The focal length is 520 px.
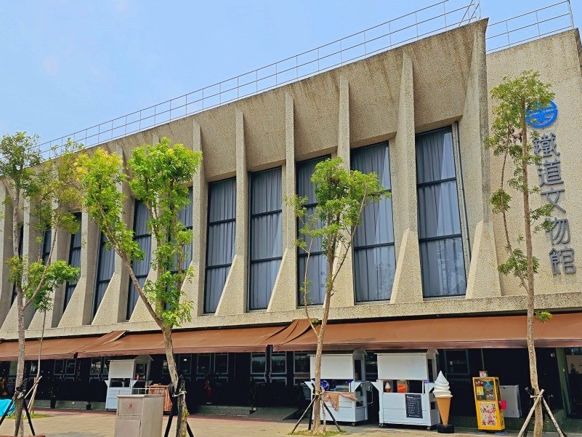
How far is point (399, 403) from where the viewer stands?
16.8m

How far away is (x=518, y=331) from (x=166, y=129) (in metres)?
18.9

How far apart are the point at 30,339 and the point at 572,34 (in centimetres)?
3015

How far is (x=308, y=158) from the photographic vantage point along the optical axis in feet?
79.5

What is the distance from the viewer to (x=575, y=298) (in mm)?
15491

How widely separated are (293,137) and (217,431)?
12470 mm

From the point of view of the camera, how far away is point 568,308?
1571 cm

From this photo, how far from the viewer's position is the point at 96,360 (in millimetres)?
28529

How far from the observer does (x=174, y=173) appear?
11.5 m

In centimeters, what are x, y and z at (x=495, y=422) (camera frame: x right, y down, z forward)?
(594, 591, 1521)

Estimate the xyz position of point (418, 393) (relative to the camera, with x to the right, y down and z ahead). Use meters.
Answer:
(4.05, 5.55, 16.70)

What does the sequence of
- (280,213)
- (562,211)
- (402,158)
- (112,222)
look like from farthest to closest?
(280,213) > (402,158) > (562,211) > (112,222)

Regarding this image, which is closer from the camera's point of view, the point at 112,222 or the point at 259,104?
the point at 112,222

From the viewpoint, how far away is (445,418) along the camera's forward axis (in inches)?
624

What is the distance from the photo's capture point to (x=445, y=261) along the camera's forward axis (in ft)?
66.6

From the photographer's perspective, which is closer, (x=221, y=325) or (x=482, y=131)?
(x=482, y=131)

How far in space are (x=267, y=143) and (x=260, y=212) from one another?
11.0 feet

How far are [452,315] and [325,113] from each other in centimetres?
1012

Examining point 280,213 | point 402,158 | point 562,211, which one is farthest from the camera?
point 280,213

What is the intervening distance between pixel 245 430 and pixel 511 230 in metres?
11.3

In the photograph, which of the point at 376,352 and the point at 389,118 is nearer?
the point at 376,352

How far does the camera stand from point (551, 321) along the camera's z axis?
15563 millimetres

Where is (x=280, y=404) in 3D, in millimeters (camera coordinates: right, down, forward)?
(-446, 7589, 21428)
